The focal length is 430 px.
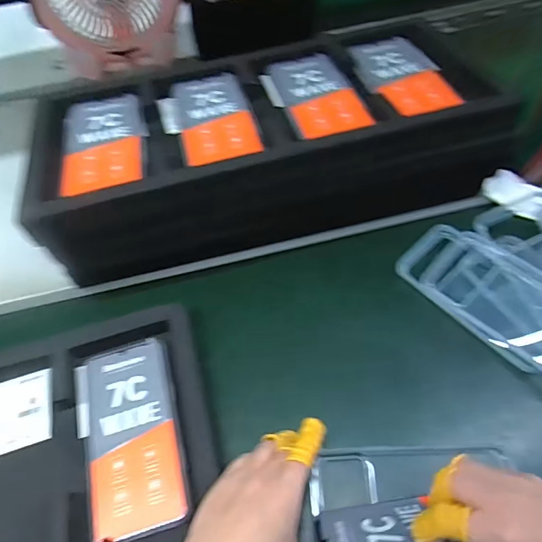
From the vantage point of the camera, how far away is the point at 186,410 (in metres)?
0.384

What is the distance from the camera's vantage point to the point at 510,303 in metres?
0.438

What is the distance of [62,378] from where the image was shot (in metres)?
0.416

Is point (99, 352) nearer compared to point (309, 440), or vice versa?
point (309, 440)

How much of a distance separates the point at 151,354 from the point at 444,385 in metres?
0.282

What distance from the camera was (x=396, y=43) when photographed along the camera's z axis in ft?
1.690

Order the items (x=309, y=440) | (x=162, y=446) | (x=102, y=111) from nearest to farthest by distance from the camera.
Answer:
(x=309, y=440) < (x=162, y=446) < (x=102, y=111)

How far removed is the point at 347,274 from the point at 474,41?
0.558 meters

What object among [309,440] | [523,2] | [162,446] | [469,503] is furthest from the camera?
[523,2]

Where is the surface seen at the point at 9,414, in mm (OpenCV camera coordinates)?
(-251, 137, 410)

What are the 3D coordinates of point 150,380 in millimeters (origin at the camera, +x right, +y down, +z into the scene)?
(-114, 103, 405)

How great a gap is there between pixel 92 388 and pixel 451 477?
313 millimetres

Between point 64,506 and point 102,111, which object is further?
point 102,111

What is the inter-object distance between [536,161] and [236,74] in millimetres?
368

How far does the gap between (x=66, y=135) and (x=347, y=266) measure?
0.339 m

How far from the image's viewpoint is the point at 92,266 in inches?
16.68

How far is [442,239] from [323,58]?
257 mm

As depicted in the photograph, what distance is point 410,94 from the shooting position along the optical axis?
45.5 cm

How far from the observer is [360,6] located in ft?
3.091

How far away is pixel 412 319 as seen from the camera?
43.9 centimetres

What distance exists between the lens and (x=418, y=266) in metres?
0.468

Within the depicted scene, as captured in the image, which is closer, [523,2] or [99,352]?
[99,352]

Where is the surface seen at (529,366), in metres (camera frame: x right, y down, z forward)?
(0.248, 0.092, 0.411)
